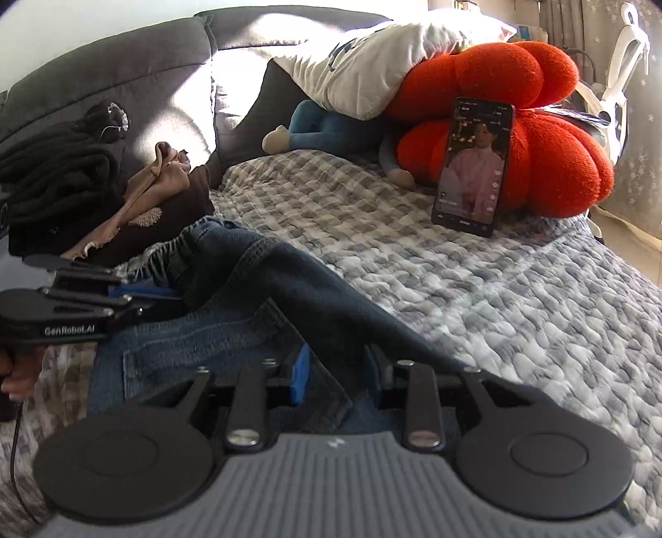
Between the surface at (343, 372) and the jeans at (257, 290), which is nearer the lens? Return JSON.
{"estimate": "surface at (343, 372)"}

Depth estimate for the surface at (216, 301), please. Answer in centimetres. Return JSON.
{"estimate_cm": 19.3}

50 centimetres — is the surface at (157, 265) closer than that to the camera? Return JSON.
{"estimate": true}

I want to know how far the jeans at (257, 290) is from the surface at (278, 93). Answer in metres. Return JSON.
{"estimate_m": 0.551}

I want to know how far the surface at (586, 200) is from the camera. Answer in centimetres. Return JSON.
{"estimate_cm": 28.1}

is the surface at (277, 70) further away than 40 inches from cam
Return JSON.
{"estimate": false}

